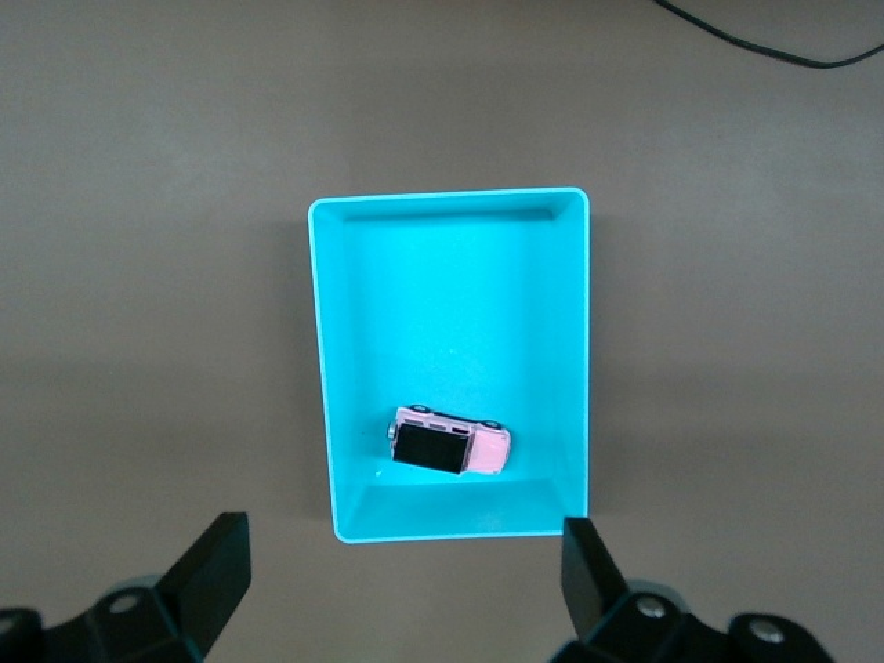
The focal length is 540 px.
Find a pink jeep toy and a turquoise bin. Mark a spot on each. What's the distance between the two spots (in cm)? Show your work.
Pink jeep toy: pixel (428, 438), depth ≈ 53.7 cm
Turquoise bin: pixel (452, 296), depth ≈ 56.0 cm
Offset in the image plane ≈ 14.6 cm
Depth offset = 56.0 − 53.7 = 2.3 cm
Distance = √(offset in the image plane² + depth offset²) = √(14.6² + 2.3²) = 14.8 cm
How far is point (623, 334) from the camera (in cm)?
57.0
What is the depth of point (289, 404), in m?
0.58
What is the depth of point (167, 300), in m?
0.56
